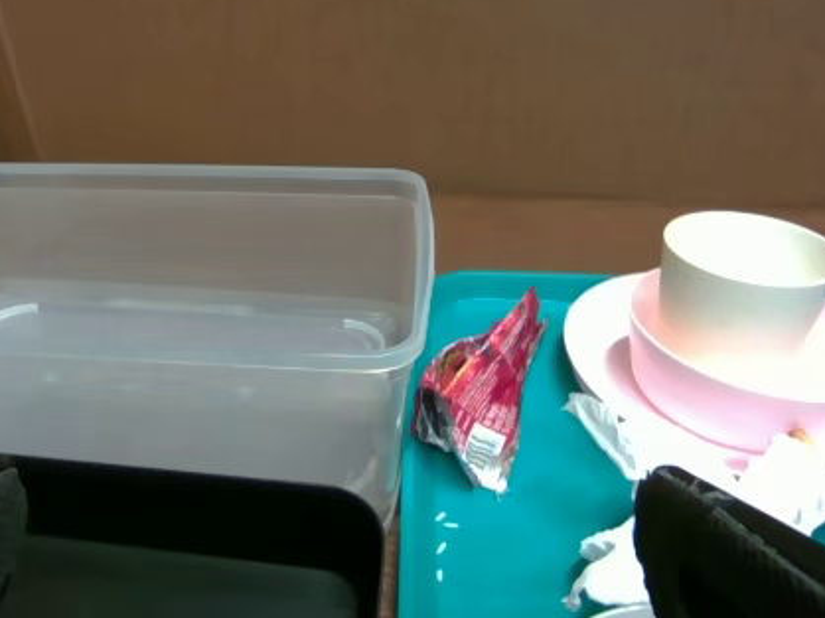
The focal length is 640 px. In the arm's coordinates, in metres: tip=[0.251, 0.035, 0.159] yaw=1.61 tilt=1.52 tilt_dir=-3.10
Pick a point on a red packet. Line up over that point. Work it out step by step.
Red packet: at (464, 421)
Spot straight below the gripper: below the picture
Gap right in the picture: about 0.064 m
Gap up in the picture: about 0.176 m
Picture right, in the arm's axes = (cos(yaw), sin(yaw)) = (cos(1.61), sin(1.61)) = (-0.039, 0.999)
Picture up, in the arm's axes = (-sin(yaw), cos(yaw)) = (-0.999, -0.039)
Move = gap right * picture right + gap up * picture up = 0.064 * (-0.039, 0.999) + 0.176 * (-0.999, -0.039) = (-0.178, 0.057) m
New position = tip + move = (0.251, 0.035) + (-0.178, 0.057) = (0.073, 0.092) m
Length of the move = sqrt((-0.178)^2 + 0.057^2) = 0.187 m
Lined up before moving (within 0.02 m)? 0.187 >= 0.02, so no
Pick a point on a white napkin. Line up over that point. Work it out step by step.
White napkin: at (790, 486)
Spot straight below the gripper: below the picture
Gap right in the picture: about 0.177 m
Gap up in the picture: about 0.108 m
Picture right, in the arm's axes = (cos(yaw), sin(yaw)) = (cos(1.61), sin(1.61)) = (-0.039, 0.999)
Picture up, in the arm's axes = (-sin(yaw), cos(yaw)) = (-0.999, -0.039)
Move = gap right * picture right + gap up * picture up = 0.177 * (-0.039, 0.999) + 0.108 * (-0.999, -0.039) = (-0.115, 0.173) m
New position = tip + move = (0.251, 0.035) + (-0.115, 0.173) = (0.136, 0.208) m
Length of the move = sqrt((-0.115)^2 + 0.173^2) = 0.208 m
Lined up before moving (within 0.02 m)? 0.208 >= 0.02, so no
